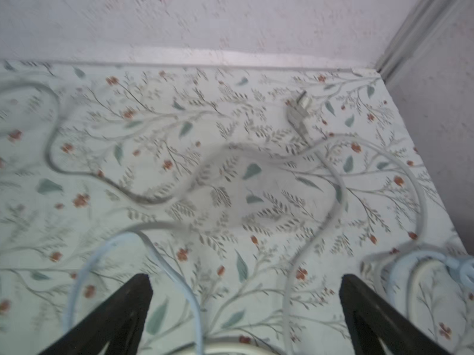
The grey plug near [297, 112], relative to the gripper: left side or right side? Tell me briefly.
Right, judging by the image.

In the left-right direction, how far is the light blue plug near [471, 273] from the fingers? Tell me briefly.
25.9 cm right to line up with the light blue plug near [471, 273].

Would moving the gripper 10 cm in its pointing direction leave it still before the grey plug near [297, 112]?
yes

Work out whether, in its camera frame, the gripper shifts up or down to point straight at the grey plug near [297, 112]. Tell me briefly.
I'd say up.

